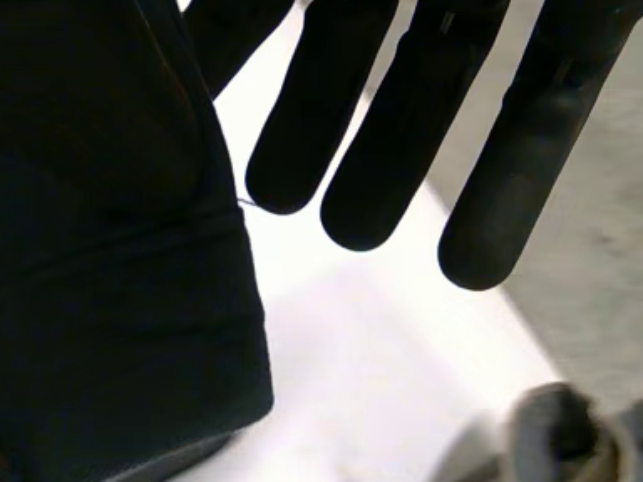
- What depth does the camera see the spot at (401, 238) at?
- 570 millimetres.
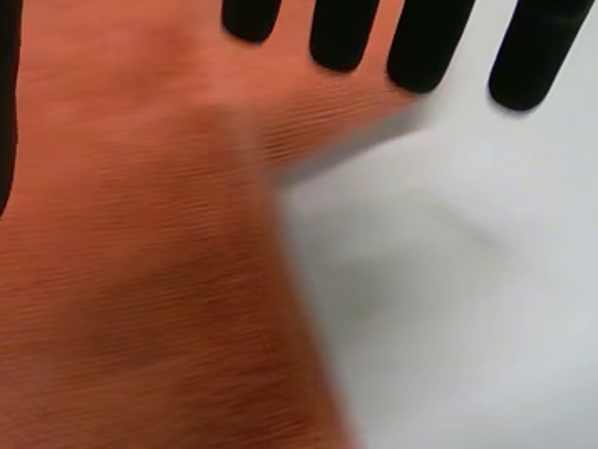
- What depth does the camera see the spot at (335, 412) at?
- 222 millimetres.
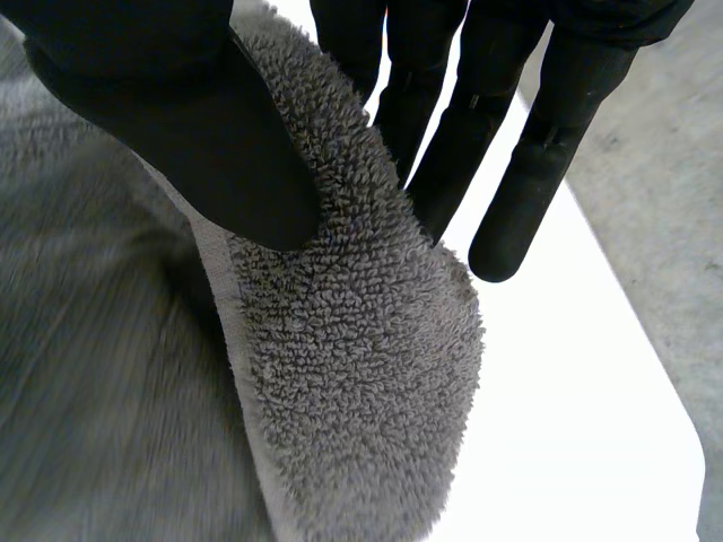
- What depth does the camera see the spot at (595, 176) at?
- 620 millimetres.
